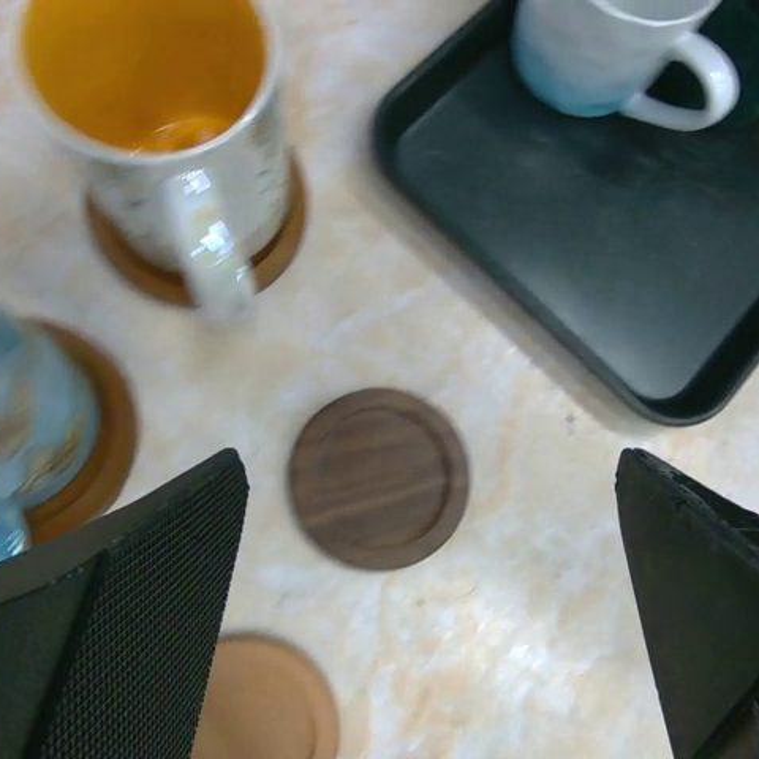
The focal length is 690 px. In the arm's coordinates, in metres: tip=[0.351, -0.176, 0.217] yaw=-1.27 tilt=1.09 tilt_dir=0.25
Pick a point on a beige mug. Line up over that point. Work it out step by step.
Beige mug: pixel (146, 71)
Where the gripper would land: (388, 504)
Offset right in the picture: about -0.106 m
Offset up in the picture: about 0.169 m
Picture right, in the arm's axes = (cos(yaw), sin(yaw)) = (cos(-1.27), sin(-1.27)) = (0.296, -0.955)
Picture up, in the arm's axes = (-sin(yaw), cos(yaw)) = (0.955, 0.296)
Move = offset right * picture right + offset up * picture up = -0.106 * (0.296, -0.955) + 0.169 * (0.955, 0.296) = (0.130, 0.151) m
Goal = tip + move = (0.351, -0.176) + (0.130, 0.151) = (0.481, -0.025) m
Length of the move = sqrt(0.130^2 + 0.151^2) = 0.199 m
Lined up already (within 0.02 m)? 0.199 >= 0.02, so no
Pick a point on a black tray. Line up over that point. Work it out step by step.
Black tray: pixel (658, 236)
Where the gripper would land: (388, 504)
Offset right in the picture: about 0.152 m
Offset up in the picture: about 0.154 m
Picture right, in the arm's axes = (cos(yaw), sin(yaw)) = (cos(-1.27), sin(-1.27)) = (0.296, -0.955)
Picture up, in the arm's axes = (-sin(yaw), cos(yaw)) = (0.955, 0.296)
Move = offset right * picture right + offset up * picture up = 0.152 * (0.296, -0.955) + 0.154 * (0.955, 0.296) = (0.192, -0.100) m
Goal = tip + move = (0.351, -0.176) + (0.192, -0.100) = (0.543, -0.276) m
Length of the move = sqrt(0.192^2 + (-0.100)^2) = 0.216 m
Lined up already (within 0.02 m)? 0.216 >= 0.02, so no
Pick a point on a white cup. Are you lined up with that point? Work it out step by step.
White cup: pixel (593, 46)
Where the gripper would land: (388, 504)
Offset right in the picture: about 0.093 m
Offset up in the picture: about 0.217 m
Picture right, in the arm's axes = (cos(yaw), sin(yaw)) = (cos(-1.27), sin(-1.27)) = (0.296, -0.955)
Picture up, in the arm's axes = (-sin(yaw), cos(yaw)) = (0.955, 0.296)
Move = offset right * picture right + offset up * picture up = 0.093 * (0.296, -0.955) + 0.217 * (0.955, 0.296) = (0.235, -0.025) m
Goal = tip + move = (0.351, -0.176) + (0.235, -0.025) = (0.586, -0.201) m
Length of the move = sqrt(0.235^2 + (-0.025)^2) = 0.236 m
Lined up (within 0.02 m)? 0.236 >= 0.02, so no
